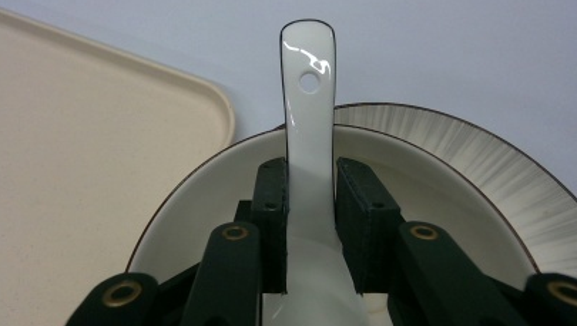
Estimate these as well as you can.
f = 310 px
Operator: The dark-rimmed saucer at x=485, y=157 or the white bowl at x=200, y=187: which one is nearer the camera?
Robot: the white bowl
